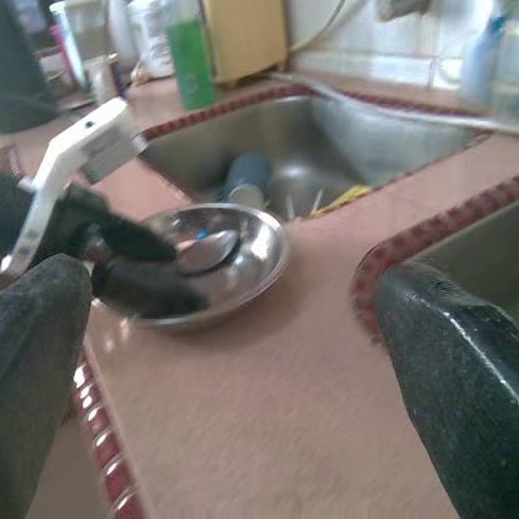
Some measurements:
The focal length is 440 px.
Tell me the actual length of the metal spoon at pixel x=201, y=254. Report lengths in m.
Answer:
0.047 meters
